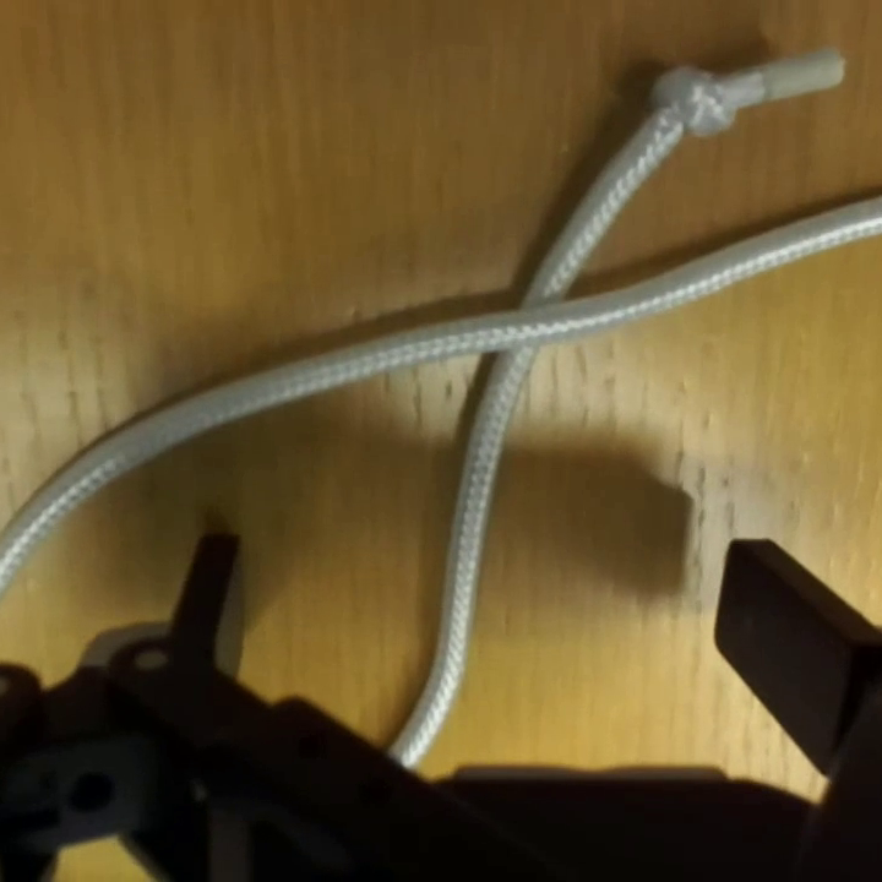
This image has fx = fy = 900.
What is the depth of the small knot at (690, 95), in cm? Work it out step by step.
True size: about 1.3 cm
Edges: (664, 75), (729, 125)
Size in the image = sqrt((729 - 664)^2 + (125 - 75)^2) = 82 px
Distance from the camera = focal length * true size / size in the image = 900 * 1.3 / 82 = 14.3 cm
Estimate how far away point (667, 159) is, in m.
0.149
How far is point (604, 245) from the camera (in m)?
0.151
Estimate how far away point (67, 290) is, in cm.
14.3
